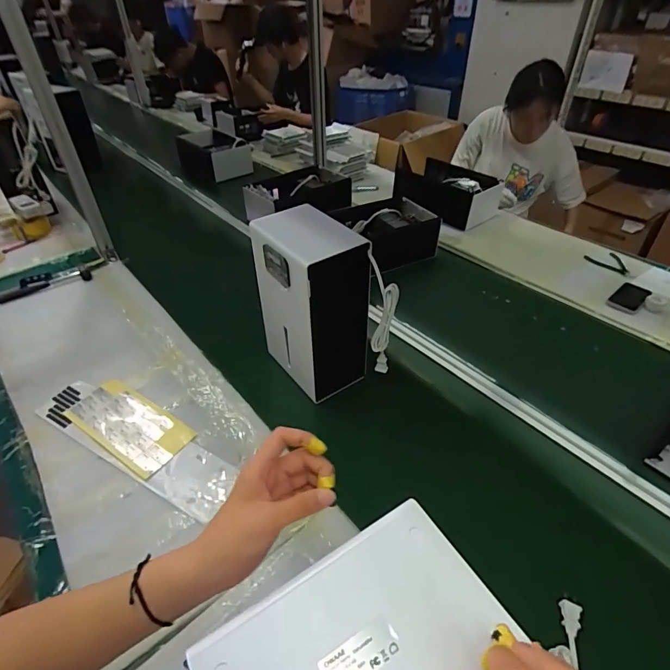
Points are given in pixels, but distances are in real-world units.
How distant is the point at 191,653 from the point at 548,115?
1784 millimetres

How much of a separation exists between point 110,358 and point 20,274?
0.548 m

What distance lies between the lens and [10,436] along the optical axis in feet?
2.851

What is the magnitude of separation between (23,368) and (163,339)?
327 millimetres

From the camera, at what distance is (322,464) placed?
36.8 cm

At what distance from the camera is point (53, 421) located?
34.43 inches

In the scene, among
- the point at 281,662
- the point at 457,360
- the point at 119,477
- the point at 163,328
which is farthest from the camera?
the point at 163,328

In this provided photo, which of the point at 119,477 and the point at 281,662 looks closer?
the point at 281,662

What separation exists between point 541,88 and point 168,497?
162.3 cm

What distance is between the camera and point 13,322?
1.139 metres

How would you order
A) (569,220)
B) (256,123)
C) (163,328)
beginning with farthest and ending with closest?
(256,123) > (569,220) > (163,328)

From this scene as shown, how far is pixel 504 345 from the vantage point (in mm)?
1130

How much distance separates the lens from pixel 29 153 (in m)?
1.530

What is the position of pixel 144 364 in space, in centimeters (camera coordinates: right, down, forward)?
(-45.6, 7.1, 101.0)

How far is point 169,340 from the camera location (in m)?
1.064

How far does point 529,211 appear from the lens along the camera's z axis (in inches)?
73.37

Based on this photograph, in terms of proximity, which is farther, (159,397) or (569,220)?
(569,220)

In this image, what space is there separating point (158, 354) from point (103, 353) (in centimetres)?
15.2

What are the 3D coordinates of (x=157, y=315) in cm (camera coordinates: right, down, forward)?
(-48.4, -5.4, 115.1)

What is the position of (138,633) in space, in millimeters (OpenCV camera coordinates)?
(-154, 234, 331)

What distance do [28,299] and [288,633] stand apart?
128.0 cm

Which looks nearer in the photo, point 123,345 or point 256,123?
point 123,345

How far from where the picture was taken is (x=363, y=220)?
1318 millimetres
